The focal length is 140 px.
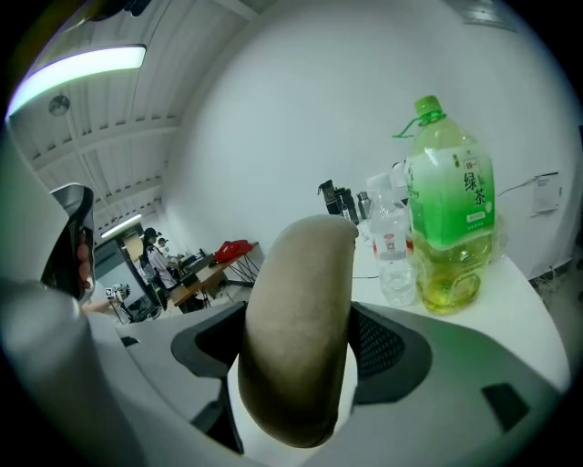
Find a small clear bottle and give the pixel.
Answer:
(393,251)

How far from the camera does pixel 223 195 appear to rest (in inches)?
56.66

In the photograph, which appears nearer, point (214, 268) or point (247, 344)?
point (247, 344)

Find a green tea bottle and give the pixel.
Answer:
(447, 204)

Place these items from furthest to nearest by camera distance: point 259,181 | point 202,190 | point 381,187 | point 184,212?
1. point 184,212
2. point 202,190
3. point 259,181
4. point 381,187

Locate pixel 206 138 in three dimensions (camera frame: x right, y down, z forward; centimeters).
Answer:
(-97.4, -109.6, 116.9)

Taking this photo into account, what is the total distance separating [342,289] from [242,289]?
8.365 feet

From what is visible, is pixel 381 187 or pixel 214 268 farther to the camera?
pixel 214 268

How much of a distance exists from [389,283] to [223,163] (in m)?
1.595

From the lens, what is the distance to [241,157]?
42.98 inches

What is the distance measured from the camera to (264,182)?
1.113m

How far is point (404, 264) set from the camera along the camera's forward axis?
17.3 centimetres

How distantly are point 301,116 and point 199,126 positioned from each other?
129.4 centimetres

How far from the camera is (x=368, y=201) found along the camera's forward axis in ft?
2.088

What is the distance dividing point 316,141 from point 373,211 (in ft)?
2.708

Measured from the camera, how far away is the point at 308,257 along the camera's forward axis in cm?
7.8

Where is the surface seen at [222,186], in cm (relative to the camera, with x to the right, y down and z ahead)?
(-80.2, -56.9, 138.2)

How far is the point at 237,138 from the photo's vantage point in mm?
1015

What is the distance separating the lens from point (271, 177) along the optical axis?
3.467ft
